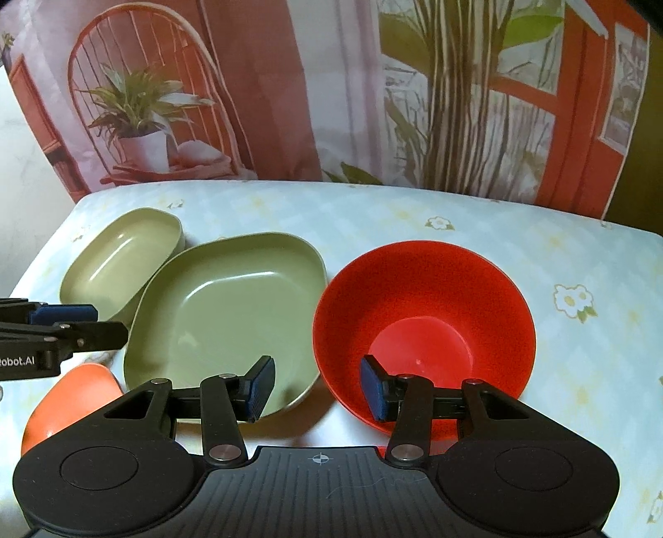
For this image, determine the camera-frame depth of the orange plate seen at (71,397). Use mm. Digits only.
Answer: 183
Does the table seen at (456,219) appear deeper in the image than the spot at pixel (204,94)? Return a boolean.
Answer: false
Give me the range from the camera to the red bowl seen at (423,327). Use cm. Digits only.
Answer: 19.2
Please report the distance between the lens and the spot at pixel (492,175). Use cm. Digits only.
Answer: 30.0
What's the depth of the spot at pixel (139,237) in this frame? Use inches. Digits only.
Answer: 12.3
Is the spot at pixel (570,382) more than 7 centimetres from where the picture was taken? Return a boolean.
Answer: true
